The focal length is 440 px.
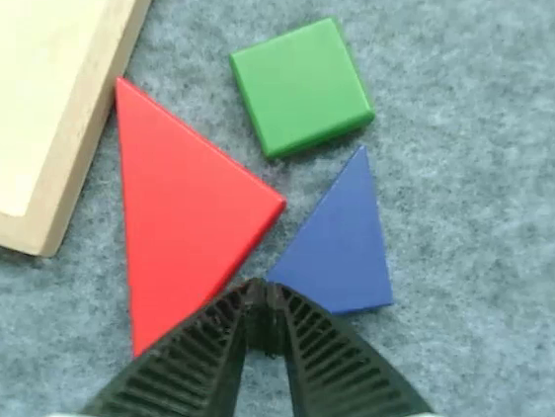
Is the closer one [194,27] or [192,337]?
[192,337]

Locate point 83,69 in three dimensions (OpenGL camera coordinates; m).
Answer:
(-0.060, 0.043, -0.141)

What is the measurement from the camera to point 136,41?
0.496 ft

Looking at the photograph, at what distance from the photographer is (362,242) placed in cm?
12.5

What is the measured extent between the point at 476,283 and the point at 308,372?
66 millimetres

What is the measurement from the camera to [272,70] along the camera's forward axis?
5.28 inches

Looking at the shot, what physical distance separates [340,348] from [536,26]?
119mm

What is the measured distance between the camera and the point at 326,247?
0.411ft

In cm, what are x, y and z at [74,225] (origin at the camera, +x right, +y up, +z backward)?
(-6.4, -0.5, -14.4)

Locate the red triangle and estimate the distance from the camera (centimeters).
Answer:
[181, 211], 13.1 centimeters

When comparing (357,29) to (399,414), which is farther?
(357,29)

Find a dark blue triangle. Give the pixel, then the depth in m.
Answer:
(342, 242), 0.125 m

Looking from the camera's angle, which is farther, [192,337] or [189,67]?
[189,67]

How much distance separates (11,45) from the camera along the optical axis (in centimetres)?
15.2

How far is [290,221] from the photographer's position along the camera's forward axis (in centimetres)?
13.7

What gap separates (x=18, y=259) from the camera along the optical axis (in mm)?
144

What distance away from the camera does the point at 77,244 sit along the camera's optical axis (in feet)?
0.469

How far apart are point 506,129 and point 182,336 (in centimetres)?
11.1

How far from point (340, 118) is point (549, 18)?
0.076 meters
